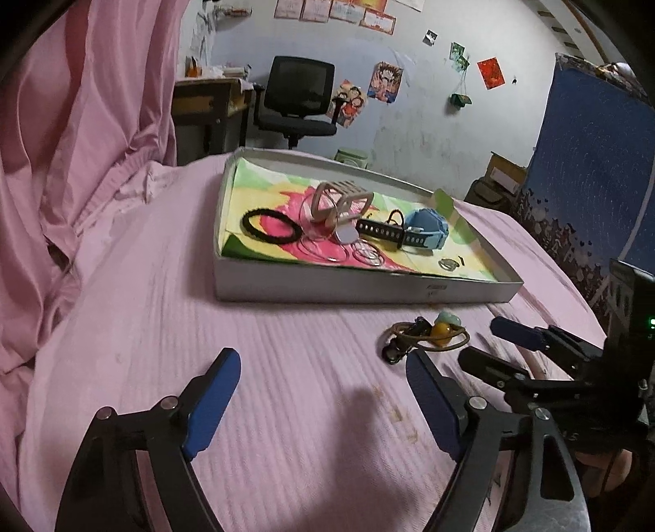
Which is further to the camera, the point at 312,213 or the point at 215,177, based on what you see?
the point at 215,177

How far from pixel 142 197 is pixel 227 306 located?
52.0 cm

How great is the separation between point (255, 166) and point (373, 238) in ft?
0.61

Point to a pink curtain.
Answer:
[81, 143]

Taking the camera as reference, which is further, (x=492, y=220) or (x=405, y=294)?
(x=492, y=220)

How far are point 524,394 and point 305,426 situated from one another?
0.12 meters

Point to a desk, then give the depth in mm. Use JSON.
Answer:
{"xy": [208, 103], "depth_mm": 631}

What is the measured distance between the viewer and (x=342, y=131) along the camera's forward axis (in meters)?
1.78

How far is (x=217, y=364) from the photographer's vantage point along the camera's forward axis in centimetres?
9.6

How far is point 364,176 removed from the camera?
0.37 metres

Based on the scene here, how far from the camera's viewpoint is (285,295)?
156mm

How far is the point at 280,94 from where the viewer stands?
1327 mm

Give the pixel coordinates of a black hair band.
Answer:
(269, 224)

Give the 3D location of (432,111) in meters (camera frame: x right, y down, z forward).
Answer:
(0.970, -1.545, 1.687)

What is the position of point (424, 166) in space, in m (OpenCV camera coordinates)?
(0.965, -1.130, 2.080)

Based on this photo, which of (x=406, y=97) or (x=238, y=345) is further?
(x=406, y=97)

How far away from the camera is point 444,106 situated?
1.66 m

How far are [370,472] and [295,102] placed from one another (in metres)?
1.88

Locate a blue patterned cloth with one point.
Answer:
(593, 164)

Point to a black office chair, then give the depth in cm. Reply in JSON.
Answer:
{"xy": [298, 103], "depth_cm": 140.3}

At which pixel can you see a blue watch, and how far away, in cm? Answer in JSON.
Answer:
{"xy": [421, 233], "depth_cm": 24.7}

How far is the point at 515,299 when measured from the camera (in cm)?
27.7

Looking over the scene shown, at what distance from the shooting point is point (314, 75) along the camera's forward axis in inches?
50.65
